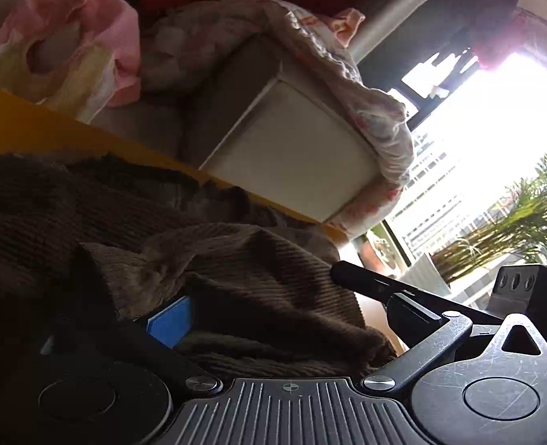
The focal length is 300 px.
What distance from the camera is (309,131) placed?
1.163 feet

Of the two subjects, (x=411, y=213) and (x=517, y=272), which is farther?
(x=411, y=213)

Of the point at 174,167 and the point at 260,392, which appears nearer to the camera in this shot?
the point at 260,392

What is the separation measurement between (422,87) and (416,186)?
1020 millimetres

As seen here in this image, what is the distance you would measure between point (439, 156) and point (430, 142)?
16.4 cm

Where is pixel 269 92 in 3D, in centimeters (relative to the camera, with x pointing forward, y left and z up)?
(30.7, 0.6, 14.0)

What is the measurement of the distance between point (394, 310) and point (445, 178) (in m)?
2.54

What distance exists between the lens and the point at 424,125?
243.5 centimetres

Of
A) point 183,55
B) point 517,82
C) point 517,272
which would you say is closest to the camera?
point 517,272

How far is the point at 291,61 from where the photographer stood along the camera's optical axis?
339 millimetres

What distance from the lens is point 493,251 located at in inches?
56.46

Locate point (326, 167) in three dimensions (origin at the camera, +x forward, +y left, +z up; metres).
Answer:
(0.405, -0.072, 0.075)

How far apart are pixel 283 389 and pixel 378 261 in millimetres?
2047

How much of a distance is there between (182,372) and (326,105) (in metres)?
0.33

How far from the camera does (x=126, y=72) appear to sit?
0.999ft

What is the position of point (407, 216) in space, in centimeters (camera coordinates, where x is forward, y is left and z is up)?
(242.3, -114.8, 4.9)

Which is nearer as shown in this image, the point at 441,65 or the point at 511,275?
the point at 511,275

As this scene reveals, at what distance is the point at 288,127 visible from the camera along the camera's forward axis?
13.52 inches

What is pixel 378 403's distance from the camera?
0.174 feet

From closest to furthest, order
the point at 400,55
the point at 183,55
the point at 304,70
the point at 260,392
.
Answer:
the point at 260,392, the point at 304,70, the point at 183,55, the point at 400,55

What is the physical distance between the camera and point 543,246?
125.2 cm

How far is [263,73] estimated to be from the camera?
1.045ft
